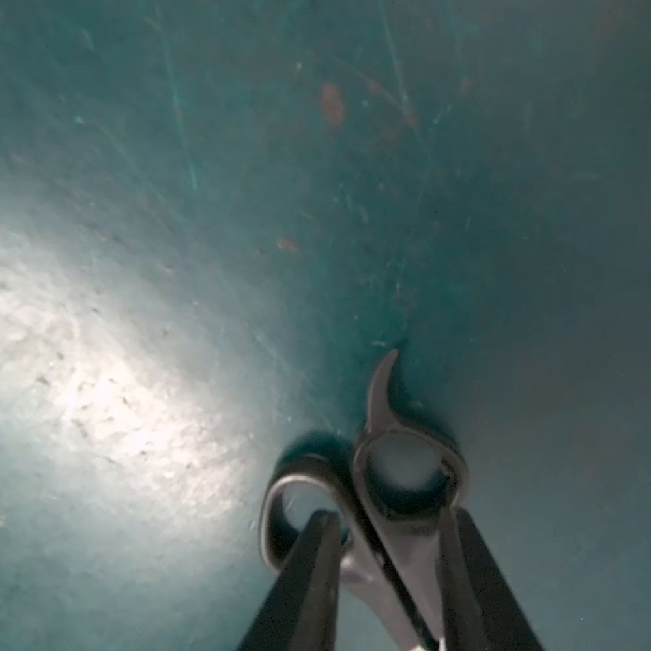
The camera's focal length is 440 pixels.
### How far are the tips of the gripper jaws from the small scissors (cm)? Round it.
2 centimeters

